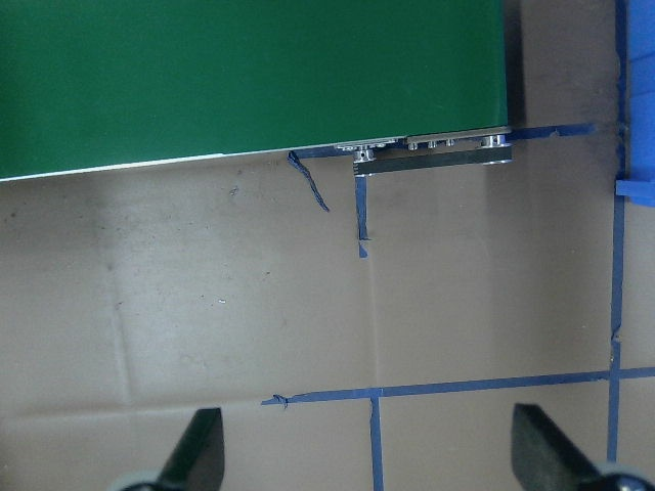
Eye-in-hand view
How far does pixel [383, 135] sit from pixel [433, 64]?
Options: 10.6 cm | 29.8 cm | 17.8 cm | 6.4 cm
6.4 cm

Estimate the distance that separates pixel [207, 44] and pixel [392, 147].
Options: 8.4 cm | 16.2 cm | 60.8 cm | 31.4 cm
16.2 cm

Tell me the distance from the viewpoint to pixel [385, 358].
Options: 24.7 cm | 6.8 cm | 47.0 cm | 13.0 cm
47.0 cm

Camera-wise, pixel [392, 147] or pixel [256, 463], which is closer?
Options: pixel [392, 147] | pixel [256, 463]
pixel [392, 147]

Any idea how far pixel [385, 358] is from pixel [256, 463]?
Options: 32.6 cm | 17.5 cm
17.5 cm

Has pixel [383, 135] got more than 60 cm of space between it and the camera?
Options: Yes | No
No

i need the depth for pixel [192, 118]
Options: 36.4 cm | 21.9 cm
36.4 cm

